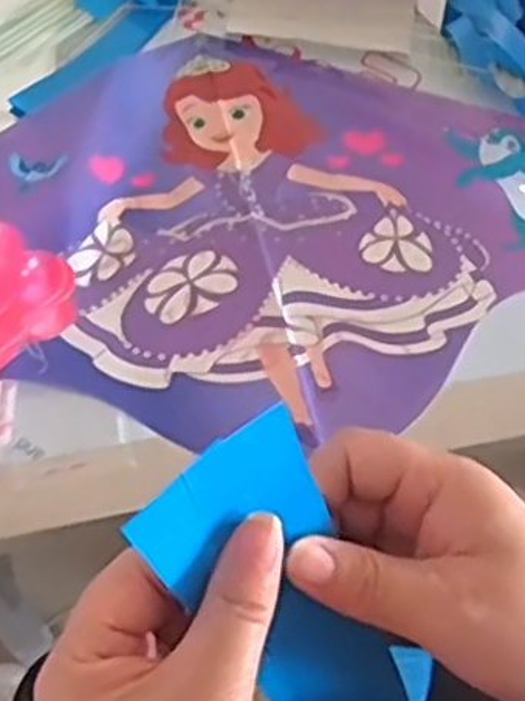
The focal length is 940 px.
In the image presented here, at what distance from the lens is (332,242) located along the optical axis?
84.5 cm

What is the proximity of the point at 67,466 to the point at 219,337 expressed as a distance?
0.538ft

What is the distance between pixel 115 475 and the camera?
2.408ft

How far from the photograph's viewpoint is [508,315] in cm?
80.4

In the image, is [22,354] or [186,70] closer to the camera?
[22,354]

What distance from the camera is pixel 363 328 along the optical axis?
0.802 m

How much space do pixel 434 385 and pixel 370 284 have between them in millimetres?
107

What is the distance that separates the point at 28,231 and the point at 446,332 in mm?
376

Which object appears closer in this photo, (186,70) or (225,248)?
(225,248)

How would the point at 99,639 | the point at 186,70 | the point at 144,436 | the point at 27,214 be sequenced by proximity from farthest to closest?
1. the point at 186,70
2. the point at 27,214
3. the point at 144,436
4. the point at 99,639

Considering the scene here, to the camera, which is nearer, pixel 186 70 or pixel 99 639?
pixel 99 639

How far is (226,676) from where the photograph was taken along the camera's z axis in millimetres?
285

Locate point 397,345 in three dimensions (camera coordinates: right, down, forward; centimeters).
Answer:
(11.4, -0.5, 79.4)

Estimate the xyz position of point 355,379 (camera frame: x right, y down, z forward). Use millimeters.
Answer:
(77, 23, 779)

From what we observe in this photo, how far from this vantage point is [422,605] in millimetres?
303

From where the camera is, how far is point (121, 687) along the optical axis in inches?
11.18

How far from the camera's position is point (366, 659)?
1.118 feet

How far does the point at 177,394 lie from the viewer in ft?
2.534

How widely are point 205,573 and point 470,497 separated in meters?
0.090

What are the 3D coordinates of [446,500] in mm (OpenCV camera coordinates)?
(61, 49, 315)

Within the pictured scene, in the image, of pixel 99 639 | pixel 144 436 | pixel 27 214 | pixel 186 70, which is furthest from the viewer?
pixel 186 70

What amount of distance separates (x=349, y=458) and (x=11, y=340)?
1.664 ft

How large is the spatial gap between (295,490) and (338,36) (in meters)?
0.792
